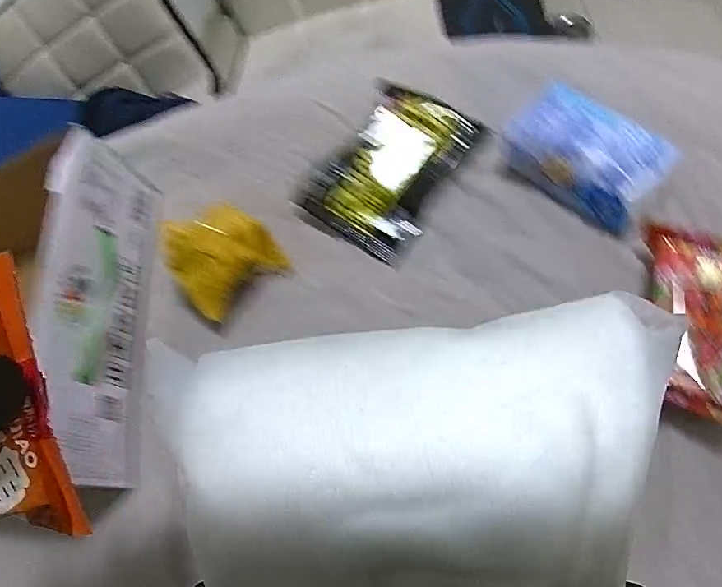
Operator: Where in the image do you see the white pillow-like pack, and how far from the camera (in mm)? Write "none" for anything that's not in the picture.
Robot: 423,486, 68 mm
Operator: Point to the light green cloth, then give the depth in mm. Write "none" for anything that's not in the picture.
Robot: none
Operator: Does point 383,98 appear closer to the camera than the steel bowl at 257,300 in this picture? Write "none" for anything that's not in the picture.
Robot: none
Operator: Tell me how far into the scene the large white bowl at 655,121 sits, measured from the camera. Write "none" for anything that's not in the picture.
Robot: none
